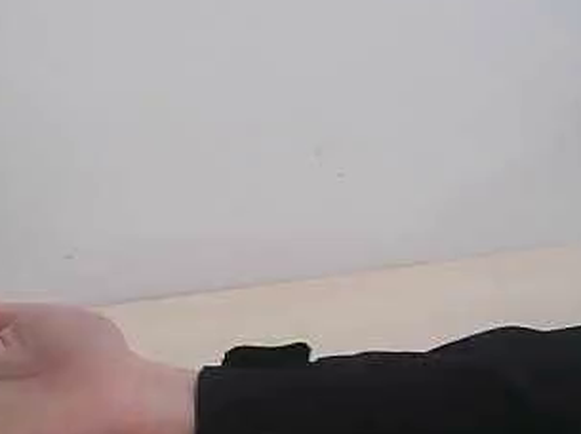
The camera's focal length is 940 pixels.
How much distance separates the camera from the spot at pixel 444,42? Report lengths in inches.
approximately 26.3 in
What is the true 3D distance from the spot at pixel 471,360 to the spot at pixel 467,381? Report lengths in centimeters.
approximately 1.1 cm
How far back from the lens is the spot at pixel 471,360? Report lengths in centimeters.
approximately 34.2 cm
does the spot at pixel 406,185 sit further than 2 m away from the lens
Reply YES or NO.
NO
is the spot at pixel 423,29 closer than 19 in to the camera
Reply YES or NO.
NO
